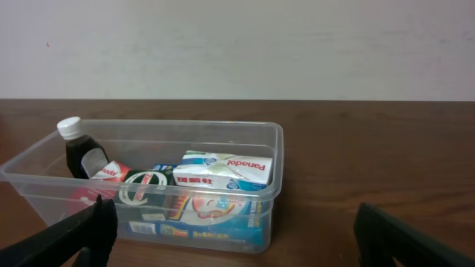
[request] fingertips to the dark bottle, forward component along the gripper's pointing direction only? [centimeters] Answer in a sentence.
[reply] Moving straight along its axis, the tool tip reaches the level of the dark bottle after 21.9 centimeters.
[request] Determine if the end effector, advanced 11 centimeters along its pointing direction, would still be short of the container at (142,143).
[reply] yes
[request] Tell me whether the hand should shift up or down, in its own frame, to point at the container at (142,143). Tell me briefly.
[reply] It's down.
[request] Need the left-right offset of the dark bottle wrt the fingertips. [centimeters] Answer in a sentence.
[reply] Compared with the fingertips, the dark bottle sits off to the side by 21.1 centimeters left.
